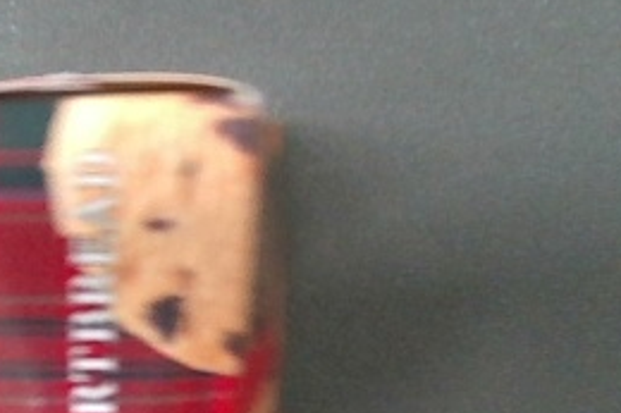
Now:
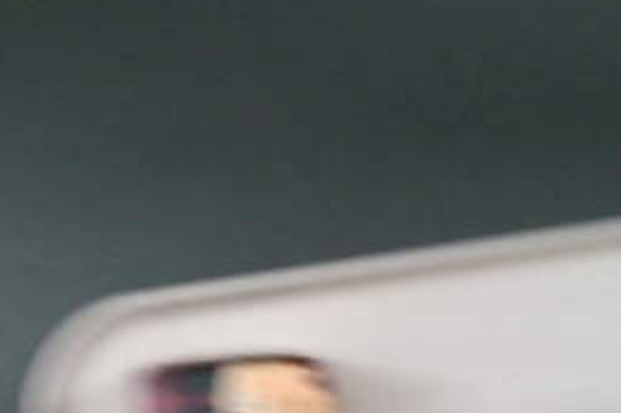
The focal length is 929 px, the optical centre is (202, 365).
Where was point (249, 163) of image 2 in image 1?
out of view
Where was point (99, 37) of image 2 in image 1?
out of view
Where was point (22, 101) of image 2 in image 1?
out of view
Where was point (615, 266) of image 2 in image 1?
out of view
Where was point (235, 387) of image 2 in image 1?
moved
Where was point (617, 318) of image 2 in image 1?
out of view
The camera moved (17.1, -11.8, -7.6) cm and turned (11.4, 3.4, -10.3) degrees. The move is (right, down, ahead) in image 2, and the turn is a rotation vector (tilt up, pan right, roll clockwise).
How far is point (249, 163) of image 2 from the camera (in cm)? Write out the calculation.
Match in image 1: out of view, so can't triangulate
Depth by eye ≈ 27.6 cm
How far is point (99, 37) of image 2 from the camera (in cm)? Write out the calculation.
Match in image 1: out of view, so can't triangulate
Depth by eye ≈ 27.6 cm
